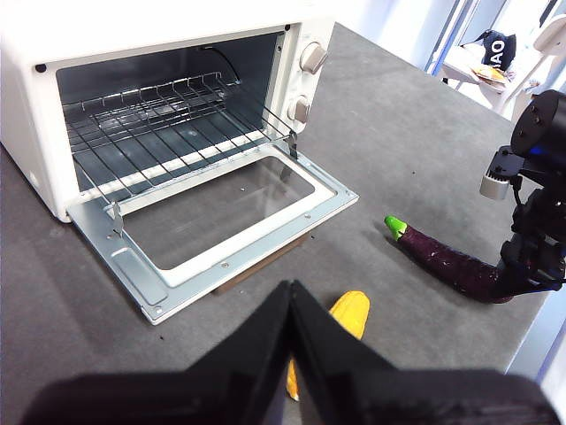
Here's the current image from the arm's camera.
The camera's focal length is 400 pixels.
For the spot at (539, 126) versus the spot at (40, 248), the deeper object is the spot at (40, 248).
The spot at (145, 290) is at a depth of 36 cm.
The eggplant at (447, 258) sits 49 cm from the camera.
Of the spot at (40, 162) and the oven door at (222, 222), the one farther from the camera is the oven door at (222, 222).
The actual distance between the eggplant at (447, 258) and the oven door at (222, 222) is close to 28 cm.
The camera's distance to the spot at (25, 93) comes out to 31 cm.
